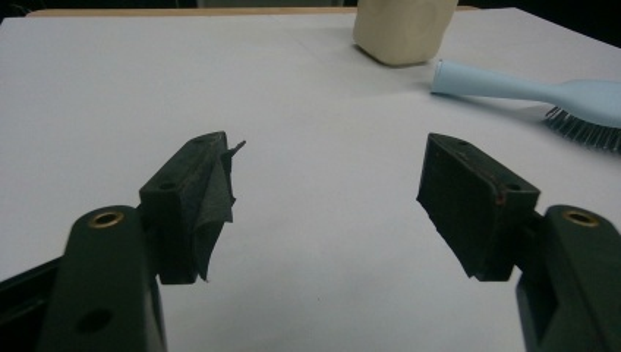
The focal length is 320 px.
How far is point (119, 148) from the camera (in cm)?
19.9
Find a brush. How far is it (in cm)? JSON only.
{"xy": [585, 115], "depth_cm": 25.9}
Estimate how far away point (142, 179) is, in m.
0.18
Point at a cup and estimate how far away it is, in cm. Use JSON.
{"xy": [400, 27], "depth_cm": 31.2}
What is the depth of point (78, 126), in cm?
21.0
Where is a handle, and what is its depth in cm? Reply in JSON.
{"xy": [460, 79], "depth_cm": 29.2}
